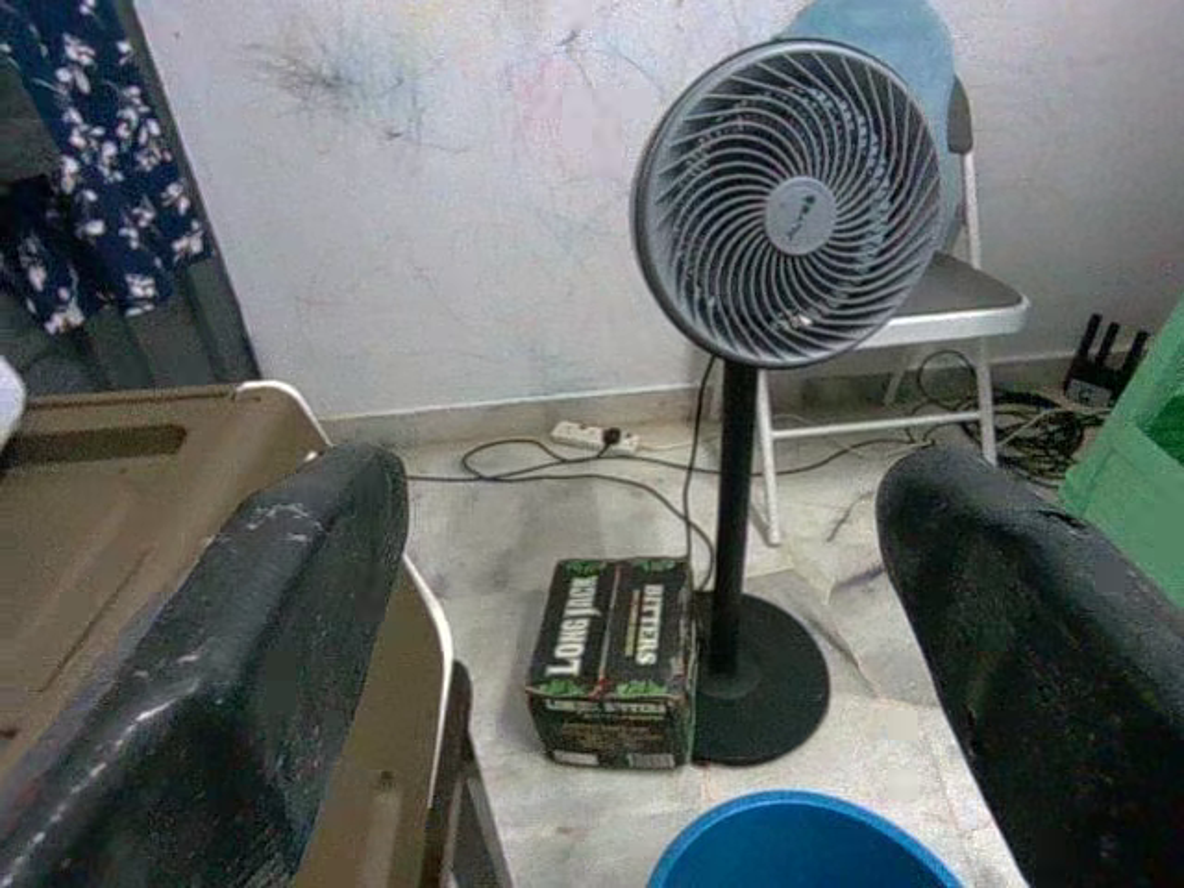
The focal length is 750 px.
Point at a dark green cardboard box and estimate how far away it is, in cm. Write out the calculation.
Pixel: (615, 659)
Opposite edges: (612, 561), (612, 766)
Apparent size = 766 - 561 = 205 px
Physical size ≈ 25.2 cm
Depth = focal length · physical size / apparent size = 750 · 25.2 / 205 = 92.2 cm
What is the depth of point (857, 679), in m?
1.01
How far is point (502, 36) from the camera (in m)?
1.18
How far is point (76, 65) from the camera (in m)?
0.88
